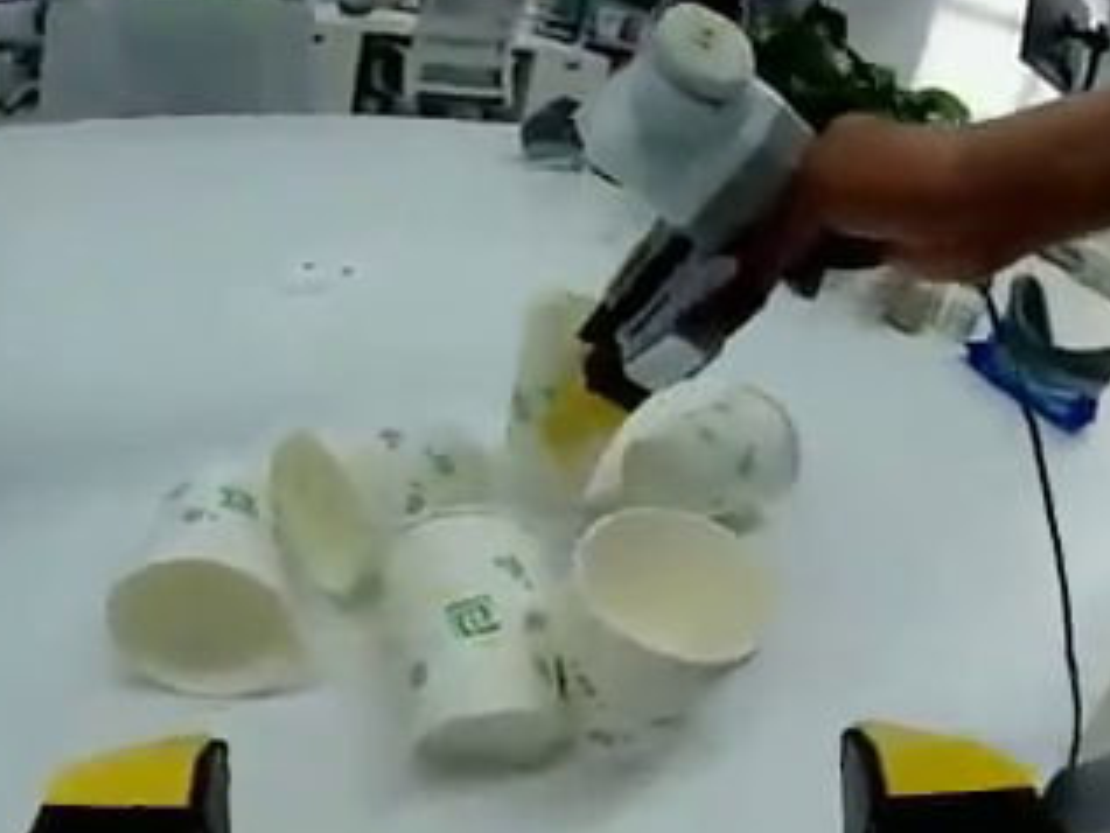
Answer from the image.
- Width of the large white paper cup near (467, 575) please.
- 55mm, roughly.
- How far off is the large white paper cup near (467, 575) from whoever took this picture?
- It's 266mm away.
